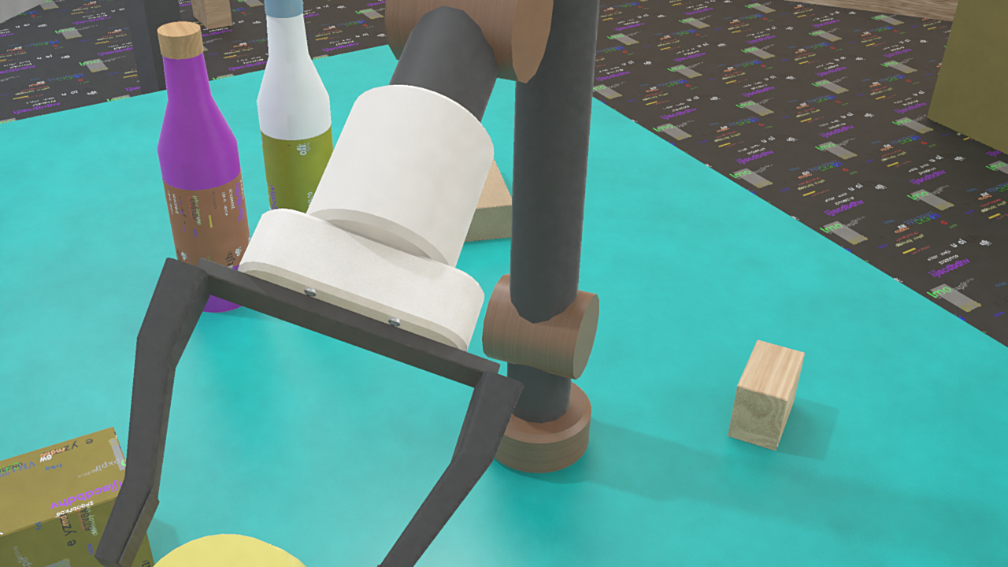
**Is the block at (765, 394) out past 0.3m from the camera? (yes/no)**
Yes

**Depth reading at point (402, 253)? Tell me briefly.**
It's about 0.408m away.

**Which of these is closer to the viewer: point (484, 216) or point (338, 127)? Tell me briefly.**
point (484, 216)

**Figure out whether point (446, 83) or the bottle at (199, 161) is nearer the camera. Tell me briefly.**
Point (446, 83) is the nearer one.

